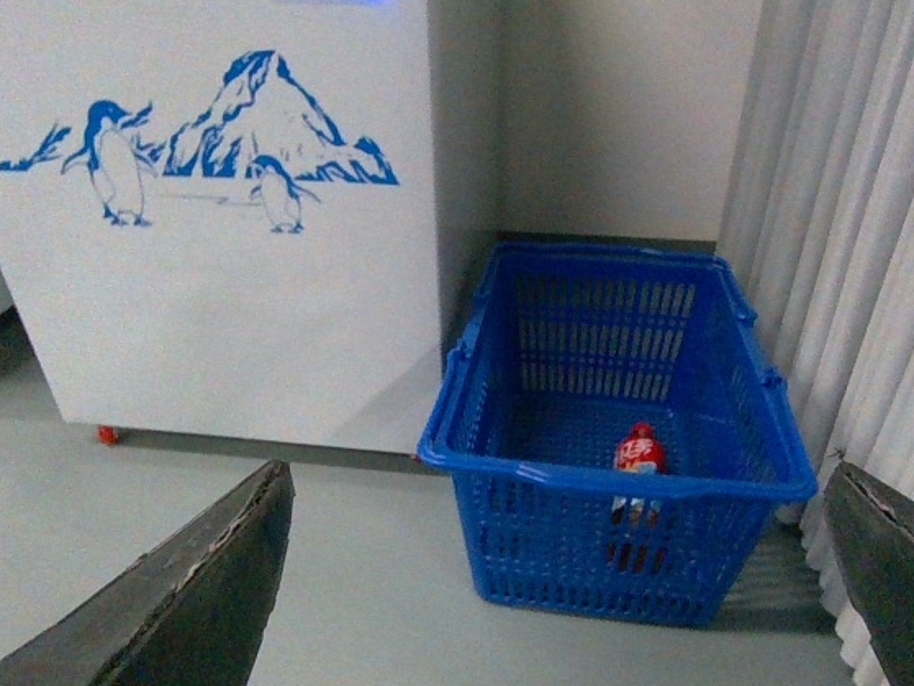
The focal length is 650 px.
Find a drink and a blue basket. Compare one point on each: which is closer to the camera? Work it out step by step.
Drink: pixel (634, 455), depth: about 81.8 cm
Blue basket: pixel (533, 547), depth: about 66.2 cm
Comparison: 66.2 < 81.8
Closer: blue basket
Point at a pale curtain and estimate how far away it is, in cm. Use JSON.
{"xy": [909, 234], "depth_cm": 54.0}
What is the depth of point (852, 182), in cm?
62.1
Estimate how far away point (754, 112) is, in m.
0.864
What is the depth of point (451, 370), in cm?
65.7
